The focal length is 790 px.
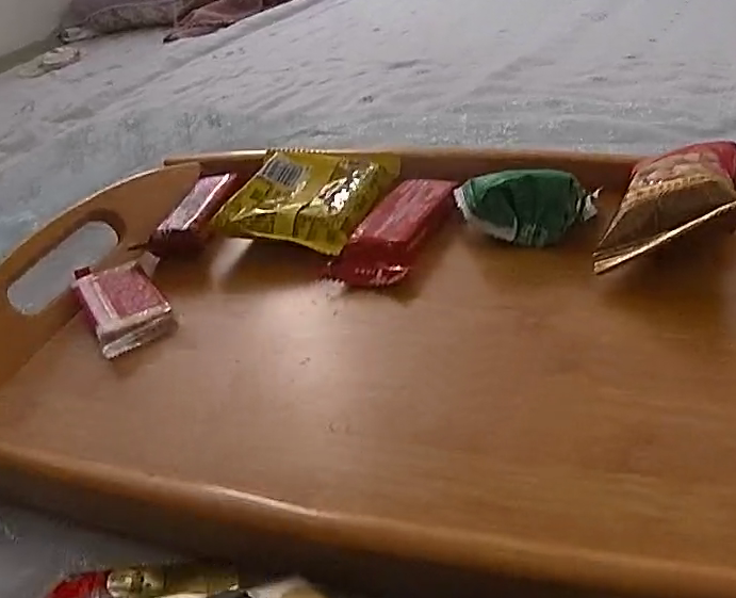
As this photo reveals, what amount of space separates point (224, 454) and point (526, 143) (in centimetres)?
27.7

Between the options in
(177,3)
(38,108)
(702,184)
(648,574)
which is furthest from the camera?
(177,3)

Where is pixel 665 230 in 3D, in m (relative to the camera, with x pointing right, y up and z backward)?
(0.110, 0.028, -0.283)

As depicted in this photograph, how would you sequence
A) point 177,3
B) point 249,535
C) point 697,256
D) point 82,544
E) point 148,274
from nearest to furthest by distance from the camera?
1. point 249,535
2. point 82,544
3. point 697,256
4. point 148,274
5. point 177,3

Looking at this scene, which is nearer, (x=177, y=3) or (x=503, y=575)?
(x=503, y=575)

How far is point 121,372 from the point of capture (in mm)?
309

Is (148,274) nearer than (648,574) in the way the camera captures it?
No

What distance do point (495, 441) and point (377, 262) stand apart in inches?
4.53

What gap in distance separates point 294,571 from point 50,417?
0.14m

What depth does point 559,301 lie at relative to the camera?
0.29 m

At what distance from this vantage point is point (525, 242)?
32.8 cm

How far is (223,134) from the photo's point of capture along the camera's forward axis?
499 millimetres

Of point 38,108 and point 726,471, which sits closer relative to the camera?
point 726,471

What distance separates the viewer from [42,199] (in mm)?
475

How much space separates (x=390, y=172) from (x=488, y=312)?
135 millimetres

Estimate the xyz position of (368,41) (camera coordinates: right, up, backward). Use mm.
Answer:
(-7, 264, -787)

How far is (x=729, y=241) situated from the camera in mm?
310

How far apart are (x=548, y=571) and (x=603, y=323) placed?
128mm

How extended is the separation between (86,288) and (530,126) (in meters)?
0.27

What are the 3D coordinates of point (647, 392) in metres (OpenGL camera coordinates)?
(0.088, -0.029, -0.238)

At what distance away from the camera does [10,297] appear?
14.06 inches

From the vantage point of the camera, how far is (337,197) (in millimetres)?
373

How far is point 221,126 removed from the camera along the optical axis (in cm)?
50.4
